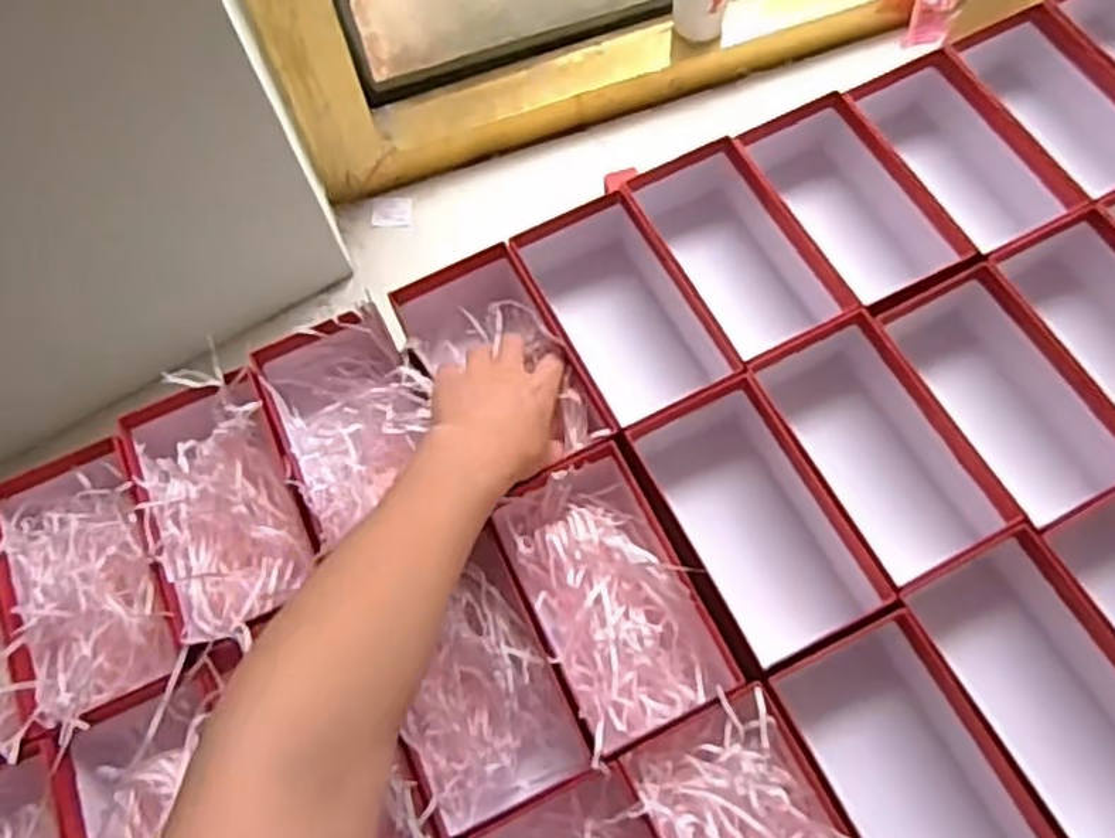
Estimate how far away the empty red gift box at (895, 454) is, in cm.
56.8
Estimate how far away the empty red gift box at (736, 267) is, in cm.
61.7
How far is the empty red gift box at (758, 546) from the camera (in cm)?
55.4
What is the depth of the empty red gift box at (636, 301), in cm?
60.5
